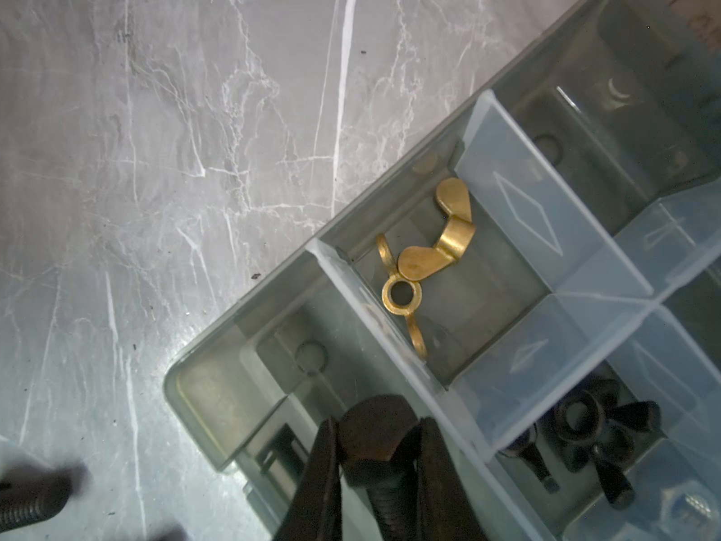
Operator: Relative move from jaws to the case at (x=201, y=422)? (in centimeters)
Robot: 5.5 centimetres to the left; 0.2 centimetres up; 0.3 centimetres forward
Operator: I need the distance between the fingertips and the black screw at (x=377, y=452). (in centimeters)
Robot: 1.5 centimetres
